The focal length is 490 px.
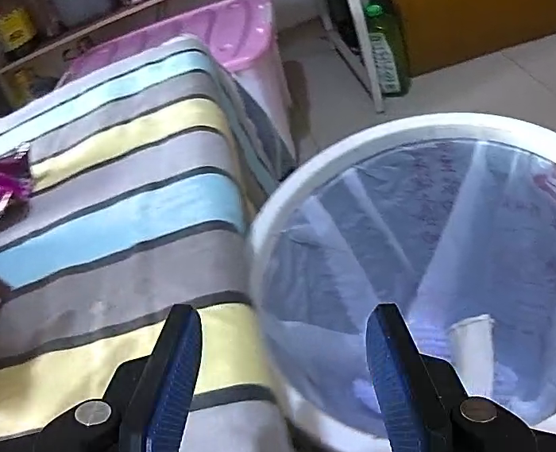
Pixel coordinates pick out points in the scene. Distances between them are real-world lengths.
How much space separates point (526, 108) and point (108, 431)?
1155mm

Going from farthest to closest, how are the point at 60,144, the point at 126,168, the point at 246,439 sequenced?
1. the point at 60,144
2. the point at 126,168
3. the point at 246,439

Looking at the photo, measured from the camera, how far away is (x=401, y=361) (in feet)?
0.314

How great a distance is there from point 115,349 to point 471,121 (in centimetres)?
26.9

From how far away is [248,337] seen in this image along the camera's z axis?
8.35 inches

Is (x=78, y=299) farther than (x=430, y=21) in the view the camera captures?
No

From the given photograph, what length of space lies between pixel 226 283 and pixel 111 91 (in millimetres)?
290

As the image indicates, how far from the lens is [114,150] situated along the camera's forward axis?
1.162 ft

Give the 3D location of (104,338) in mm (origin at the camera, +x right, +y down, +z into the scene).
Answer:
(-86, 56, 229)

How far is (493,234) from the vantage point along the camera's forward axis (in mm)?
352

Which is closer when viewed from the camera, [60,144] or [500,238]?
[500,238]

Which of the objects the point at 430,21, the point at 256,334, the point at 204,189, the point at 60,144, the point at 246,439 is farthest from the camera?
the point at 430,21

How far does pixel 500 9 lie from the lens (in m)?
1.106

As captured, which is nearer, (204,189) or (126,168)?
(204,189)

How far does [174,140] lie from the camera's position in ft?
1.102

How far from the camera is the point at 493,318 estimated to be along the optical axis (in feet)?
1.255

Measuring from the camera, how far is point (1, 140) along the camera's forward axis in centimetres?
45.9

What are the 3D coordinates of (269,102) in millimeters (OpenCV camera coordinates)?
(-16, -241, 934)

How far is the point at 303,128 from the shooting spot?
1201mm

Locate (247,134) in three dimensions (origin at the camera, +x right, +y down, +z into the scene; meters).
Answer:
(-0.032, -0.095, 0.502)

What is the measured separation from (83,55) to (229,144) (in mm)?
1017

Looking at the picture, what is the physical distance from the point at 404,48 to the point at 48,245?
3.541 ft

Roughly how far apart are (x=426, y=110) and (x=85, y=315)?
1.030m
